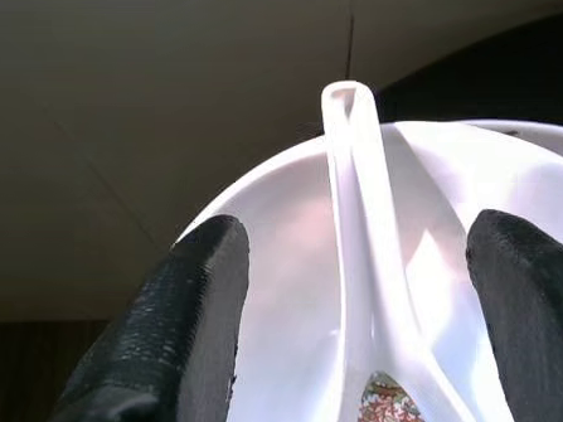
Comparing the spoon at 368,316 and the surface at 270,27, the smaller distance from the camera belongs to the spoon at 368,316.
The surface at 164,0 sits 25cm from the camera.
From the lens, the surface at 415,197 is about 15cm away.
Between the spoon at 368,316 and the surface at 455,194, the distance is 4cm.
